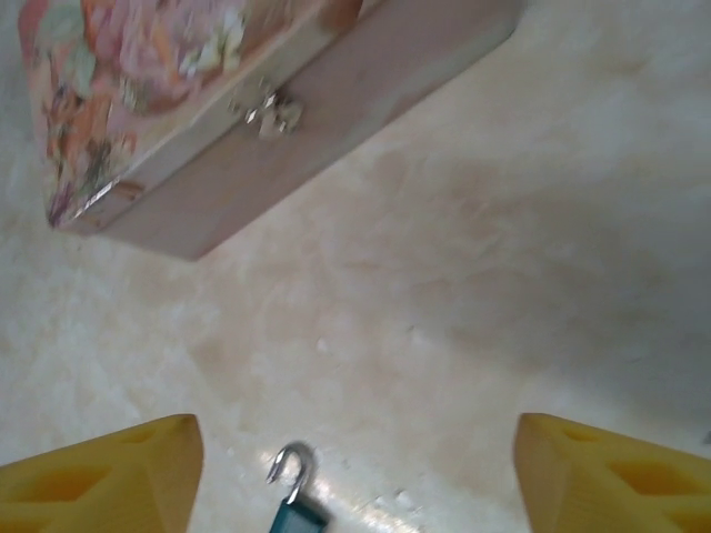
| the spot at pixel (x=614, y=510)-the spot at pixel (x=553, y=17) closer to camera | the spot at pixel (x=614, y=510) |
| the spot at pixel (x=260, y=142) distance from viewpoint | 20.8 cm |
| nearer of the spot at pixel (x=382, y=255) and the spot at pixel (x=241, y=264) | the spot at pixel (x=382, y=255) |
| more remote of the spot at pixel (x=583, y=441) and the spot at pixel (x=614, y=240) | the spot at pixel (x=614, y=240) |
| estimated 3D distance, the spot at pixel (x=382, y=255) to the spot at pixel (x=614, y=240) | 10.4 cm |
